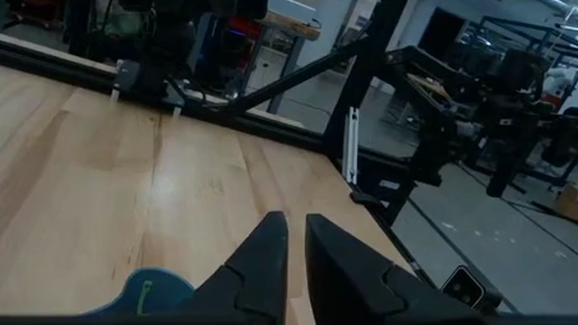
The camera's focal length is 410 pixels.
Q: If I'm looking through this camera, how far away is the spot at [194, 202]? Reply in plain English.
A: Relative to the camera, the spot at [194, 202] sits at a depth of 0.48 metres.
Q: For the spot at [461, 134] and the spot at [100, 68], whose distance to the camera is larger? Reply in plain English.
A: Given the spot at [461, 134] and the spot at [100, 68], the farther one from the lens is the spot at [461, 134].
Q: What's the z-distance of the spot at [176, 209] from the camera? Reply in plain English.
A: Along the camera's viewing axis, the spot at [176, 209] is 0.45 metres out.
Q: Say the depth of the spot at [444, 228]. Reply in plain English.
A: The depth of the spot at [444, 228] is 3.47 metres.
Q: Give me the range from the camera to the spot at [65, 112]. Reply in plain English.
A: The distance from the camera to the spot at [65, 112] comes out to 0.56 metres.
Q: How far away from the viewer does the spot at [4, 75] sit? Reply in plain English.
A: Seen from the camera, the spot at [4, 75] lies at a depth of 0.60 metres.
Q: Can you estimate how far the spot at [461, 134] is from the spot at [4, 75]? Reply in plain English.
A: Measured point to point, the spot at [4, 75] and the spot at [461, 134] are 0.87 metres apart.
